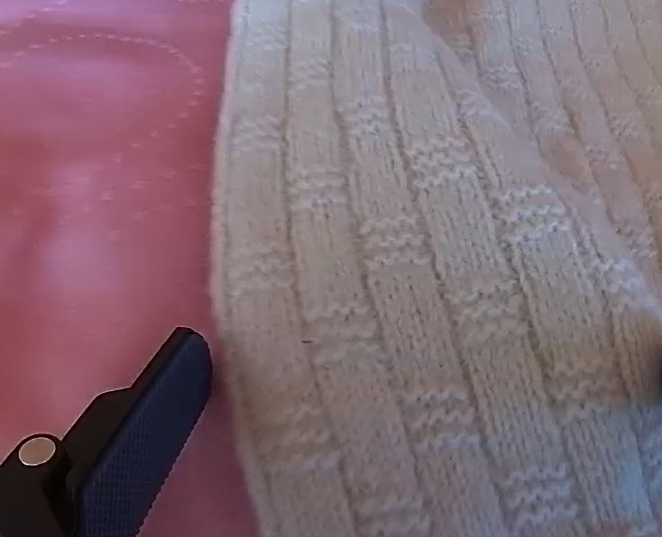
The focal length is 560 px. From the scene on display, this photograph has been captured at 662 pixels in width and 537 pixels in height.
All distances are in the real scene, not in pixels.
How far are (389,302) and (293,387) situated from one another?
1.02 inches

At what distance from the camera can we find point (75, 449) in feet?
0.257

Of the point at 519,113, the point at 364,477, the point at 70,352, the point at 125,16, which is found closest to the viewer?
the point at 364,477

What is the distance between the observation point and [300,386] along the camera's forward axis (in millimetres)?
108

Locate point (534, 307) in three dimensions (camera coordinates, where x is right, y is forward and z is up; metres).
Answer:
(0.040, 0.106, -0.009)

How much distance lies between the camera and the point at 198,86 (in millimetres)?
187

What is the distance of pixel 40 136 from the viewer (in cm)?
17.0

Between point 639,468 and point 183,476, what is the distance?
0.306ft

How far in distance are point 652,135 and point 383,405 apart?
133 mm

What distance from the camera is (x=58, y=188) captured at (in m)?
0.156

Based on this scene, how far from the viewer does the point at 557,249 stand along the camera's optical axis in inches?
4.26

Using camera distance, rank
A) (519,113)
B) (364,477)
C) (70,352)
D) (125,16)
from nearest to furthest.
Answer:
(364,477) → (70,352) → (519,113) → (125,16)

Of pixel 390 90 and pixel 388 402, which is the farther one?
pixel 390 90

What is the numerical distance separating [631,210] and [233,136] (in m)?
0.114

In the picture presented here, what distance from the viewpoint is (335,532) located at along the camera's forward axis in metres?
0.094

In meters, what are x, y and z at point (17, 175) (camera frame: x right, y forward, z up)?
(-0.104, 0.159, 0.026)

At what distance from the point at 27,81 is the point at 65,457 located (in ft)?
0.550

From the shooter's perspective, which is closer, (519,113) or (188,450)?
(188,450)

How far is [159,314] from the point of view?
5.29 inches

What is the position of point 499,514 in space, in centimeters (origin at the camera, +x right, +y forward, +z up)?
(2.9, 9.3, -4.7)

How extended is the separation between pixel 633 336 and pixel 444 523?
2.08 inches

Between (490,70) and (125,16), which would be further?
(125,16)

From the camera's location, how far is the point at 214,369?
123 mm
